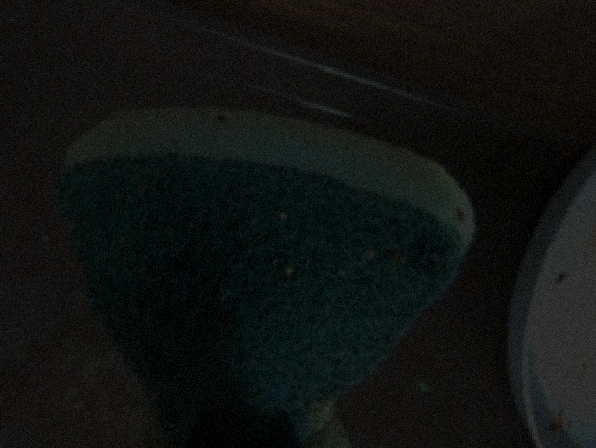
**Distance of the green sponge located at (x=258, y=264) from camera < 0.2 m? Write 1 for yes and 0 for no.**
1

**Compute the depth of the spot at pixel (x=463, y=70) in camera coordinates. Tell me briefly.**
Maybe 0.250 m.

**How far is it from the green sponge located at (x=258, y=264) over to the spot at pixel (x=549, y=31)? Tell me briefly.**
Roughly 0.230 m.

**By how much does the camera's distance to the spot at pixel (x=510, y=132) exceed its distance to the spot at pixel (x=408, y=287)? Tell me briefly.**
I'd say 0.169 m.

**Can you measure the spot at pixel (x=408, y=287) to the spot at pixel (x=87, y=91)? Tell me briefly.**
About 0.139 m, straight-line.

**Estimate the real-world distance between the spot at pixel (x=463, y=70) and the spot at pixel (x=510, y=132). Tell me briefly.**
Straight line: 0.034 m.

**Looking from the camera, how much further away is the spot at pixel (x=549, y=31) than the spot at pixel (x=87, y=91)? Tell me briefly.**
By about 0.076 m.

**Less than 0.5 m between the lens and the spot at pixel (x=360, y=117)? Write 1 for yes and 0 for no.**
1

